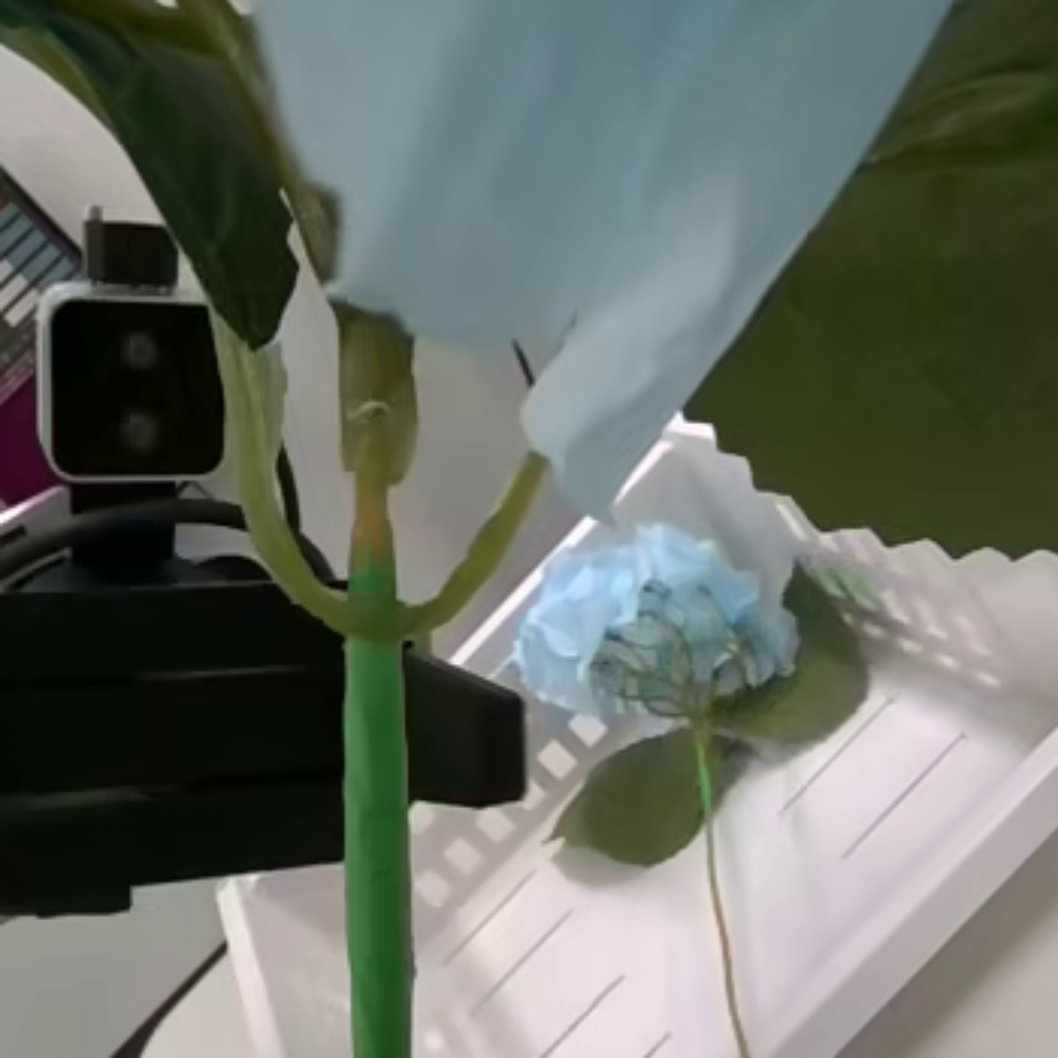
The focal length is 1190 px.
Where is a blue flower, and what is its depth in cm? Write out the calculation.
Position in the image: (657, 621)
Opposite edges: (520, 629), (791, 615)
Apparent size = √((791 − 520)² + (629 − 615)²) = 271 px
Physical size ≈ 13.6 cm
Depth = focal length × physical size ÷ apparent size = 1190 × 13.6 ÷ 271 = 59.7 cm
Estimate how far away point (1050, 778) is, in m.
0.42
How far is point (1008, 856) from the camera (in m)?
0.43
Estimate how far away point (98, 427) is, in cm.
27.2
